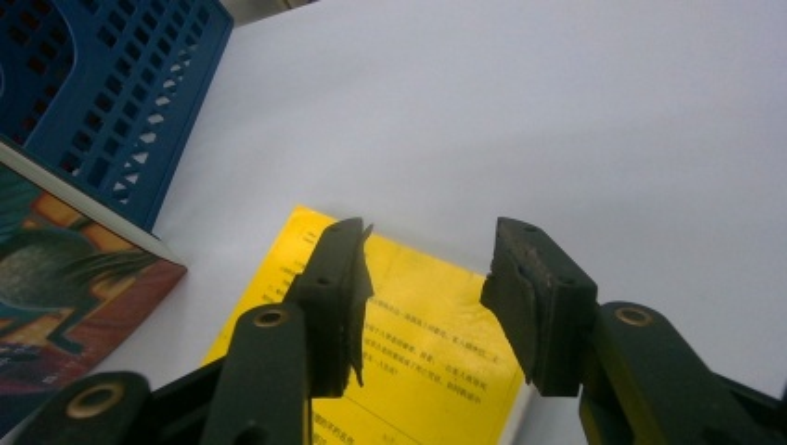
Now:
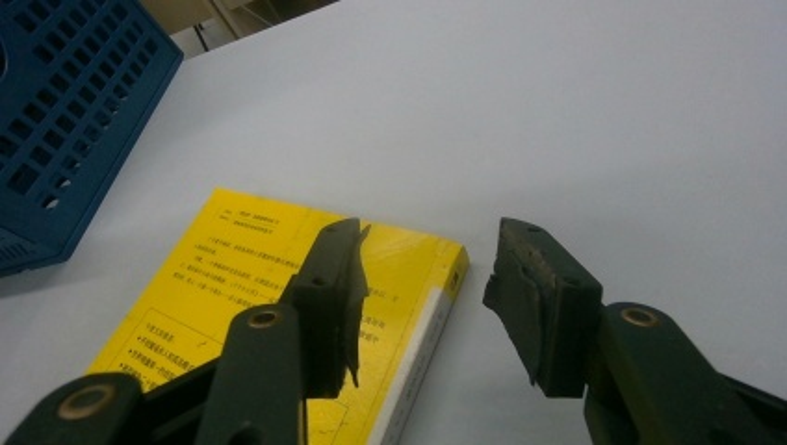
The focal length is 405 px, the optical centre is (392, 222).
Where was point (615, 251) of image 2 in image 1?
[725, 332]
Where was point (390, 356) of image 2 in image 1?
[493, 421]
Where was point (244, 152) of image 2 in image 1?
[313, 153]
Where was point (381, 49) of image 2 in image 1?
[458, 43]
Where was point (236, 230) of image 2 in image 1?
hidden
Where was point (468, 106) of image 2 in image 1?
[561, 133]
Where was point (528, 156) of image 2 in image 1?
[629, 205]
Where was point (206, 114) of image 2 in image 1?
[267, 99]
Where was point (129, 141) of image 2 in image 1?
[188, 123]
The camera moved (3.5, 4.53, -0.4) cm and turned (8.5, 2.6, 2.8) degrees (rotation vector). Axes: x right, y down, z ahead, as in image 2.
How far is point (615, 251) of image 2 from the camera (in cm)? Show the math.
In image 1: (725, 332)
Lens distortion: small
With the camera's turn undone = (725, 332) rotated by (-8.5, -2.6, -2.8) degrees = (717, 378)
Shift in y = 378 - 251 = 127 px
Pixels from centre = 378 - 222 = 156 px
Depth = (focal length * move down - pixels from centre * move ahead) / shift = (405 * 4.53 - 156 * (-0.4)) / 127 = (1834.65 - (-62.4)) / 127 = 1897.05 / 127 = 14.9 cm
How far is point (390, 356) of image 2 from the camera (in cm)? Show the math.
In image 1: (493, 421)
Lens distortion: small
With the camera's turn undone = (493, 421) rotated by (-8.5, -2.6, -2.8) degrees = (494, 494)
Shift in y = 494 - 356 = 138 px
Pixels from centre = 494 - 222 = 272 px
Depth = (focal length * move down - pixels from centre * move ahead) / shift = (405 * 4.53 - 272 * (-0.4)) / 138 = (1834.65 - (-108.8)) / 138 = 1943.45 / 138 = 14.1 cm
